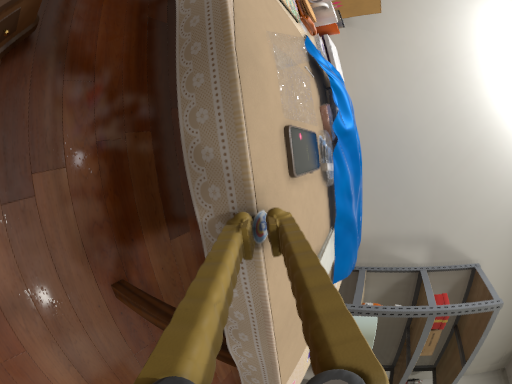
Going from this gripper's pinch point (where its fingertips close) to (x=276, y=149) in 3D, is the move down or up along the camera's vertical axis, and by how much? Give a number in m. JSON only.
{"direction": "up", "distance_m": 0.095}

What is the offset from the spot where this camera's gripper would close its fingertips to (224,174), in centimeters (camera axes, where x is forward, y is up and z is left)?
(1.2, 5.9, 4.0)

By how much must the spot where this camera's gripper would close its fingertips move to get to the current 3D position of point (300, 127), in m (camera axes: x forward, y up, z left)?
(0.146, 0.154, -0.074)

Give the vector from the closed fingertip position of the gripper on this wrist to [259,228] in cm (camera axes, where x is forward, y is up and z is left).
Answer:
(0.5, 0.1, 0.1)

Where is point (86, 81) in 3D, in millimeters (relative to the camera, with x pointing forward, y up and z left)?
(623, 439, 673)

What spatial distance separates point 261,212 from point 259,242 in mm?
33

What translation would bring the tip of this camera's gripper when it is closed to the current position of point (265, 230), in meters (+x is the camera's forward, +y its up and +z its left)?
(0.016, -0.003, -0.006)

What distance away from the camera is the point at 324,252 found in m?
0.458

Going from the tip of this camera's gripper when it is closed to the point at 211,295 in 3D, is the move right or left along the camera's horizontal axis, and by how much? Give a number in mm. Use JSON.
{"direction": "left", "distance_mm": 27}

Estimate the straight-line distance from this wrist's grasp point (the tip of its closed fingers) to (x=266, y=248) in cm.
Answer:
3.2

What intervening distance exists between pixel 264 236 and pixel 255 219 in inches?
1.12

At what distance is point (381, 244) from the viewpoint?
1097 millimetres

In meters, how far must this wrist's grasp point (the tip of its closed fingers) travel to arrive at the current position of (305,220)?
0.167

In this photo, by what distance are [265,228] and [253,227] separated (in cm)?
2.7

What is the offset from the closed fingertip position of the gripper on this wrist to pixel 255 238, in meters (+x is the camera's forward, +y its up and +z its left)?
(-0.004, -0.008, 0.005)

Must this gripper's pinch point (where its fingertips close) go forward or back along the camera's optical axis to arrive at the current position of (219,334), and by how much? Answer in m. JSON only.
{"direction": "back", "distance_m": 0.137}

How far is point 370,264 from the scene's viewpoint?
1.147 meters

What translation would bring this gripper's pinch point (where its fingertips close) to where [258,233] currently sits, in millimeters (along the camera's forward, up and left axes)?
(2, -4, 2)

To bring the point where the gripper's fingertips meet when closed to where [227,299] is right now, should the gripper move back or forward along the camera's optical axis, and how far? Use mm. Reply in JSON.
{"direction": "back", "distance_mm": 107}

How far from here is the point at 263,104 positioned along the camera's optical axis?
0.256 m
